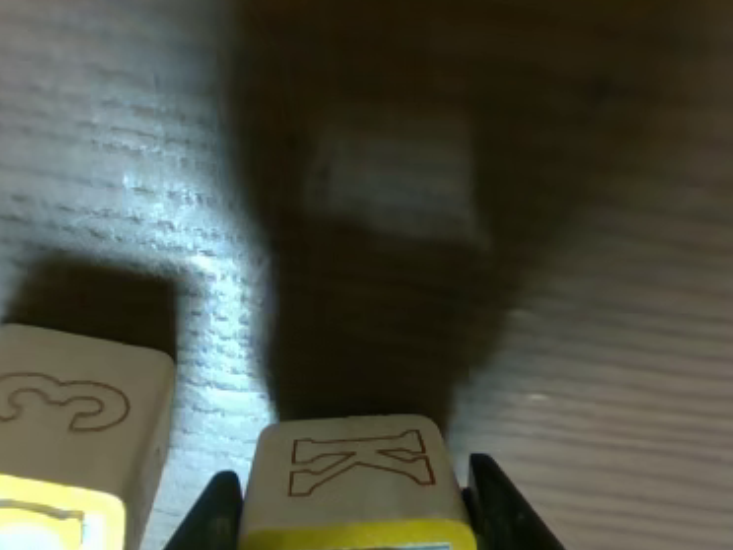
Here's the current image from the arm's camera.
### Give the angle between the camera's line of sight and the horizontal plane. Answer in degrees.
around 61 degrees

